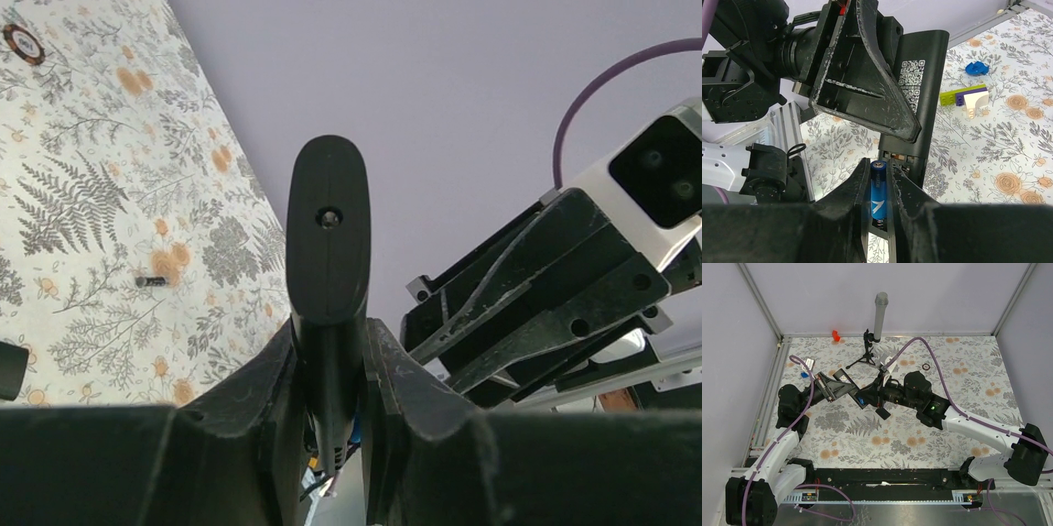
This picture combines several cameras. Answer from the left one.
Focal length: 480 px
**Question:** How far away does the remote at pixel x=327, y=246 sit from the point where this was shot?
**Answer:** around 8.2 cm

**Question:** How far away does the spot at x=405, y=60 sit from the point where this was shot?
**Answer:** around 79.7 cm

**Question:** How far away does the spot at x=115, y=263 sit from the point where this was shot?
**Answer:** around 46.2 cm

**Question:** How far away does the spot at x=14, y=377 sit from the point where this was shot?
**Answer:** around 32.0 cm

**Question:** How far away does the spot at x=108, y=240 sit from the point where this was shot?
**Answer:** around 46.6 cm

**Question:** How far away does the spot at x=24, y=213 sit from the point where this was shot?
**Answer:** around 38.9 cm

